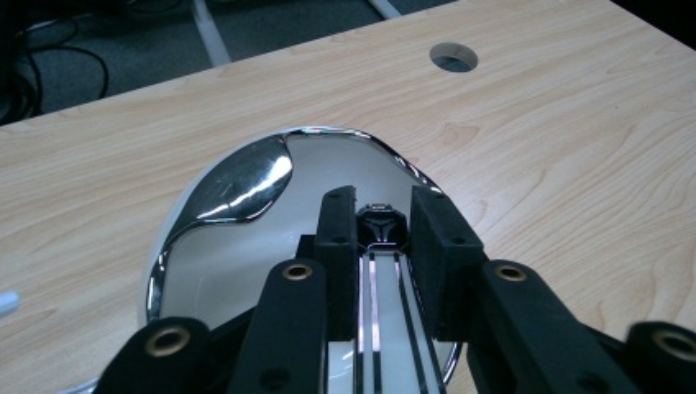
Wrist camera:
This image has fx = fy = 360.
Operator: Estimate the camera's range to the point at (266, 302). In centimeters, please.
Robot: 6.2 cm
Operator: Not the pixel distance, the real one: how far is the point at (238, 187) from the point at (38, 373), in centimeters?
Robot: 17.8 cm
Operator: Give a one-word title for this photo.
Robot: Gripper
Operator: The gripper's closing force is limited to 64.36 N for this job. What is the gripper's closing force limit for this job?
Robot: 64.36 N
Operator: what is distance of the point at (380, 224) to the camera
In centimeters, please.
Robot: 12.0 cm
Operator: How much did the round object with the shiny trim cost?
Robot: Can't tell from the photo.
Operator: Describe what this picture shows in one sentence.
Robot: A black gripper reaches over a rounded white object with shiny chrome trim on a light wood-grain table.
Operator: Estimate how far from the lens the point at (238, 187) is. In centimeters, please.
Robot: 12.2 cm
